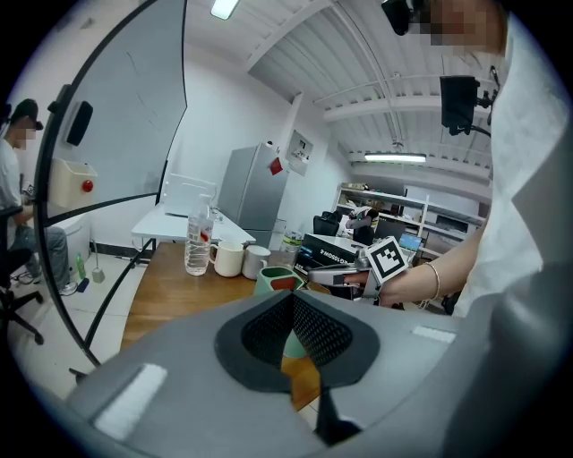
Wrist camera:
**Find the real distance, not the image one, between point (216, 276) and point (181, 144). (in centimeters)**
161.4 centimeters.

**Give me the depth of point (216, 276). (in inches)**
14.3 inches.

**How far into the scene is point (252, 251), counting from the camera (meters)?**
0.402 meters.

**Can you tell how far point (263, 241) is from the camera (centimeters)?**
149.8 centimeters.

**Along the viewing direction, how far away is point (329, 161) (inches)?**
106.4 inches.

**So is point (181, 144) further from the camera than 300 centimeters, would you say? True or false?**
False.

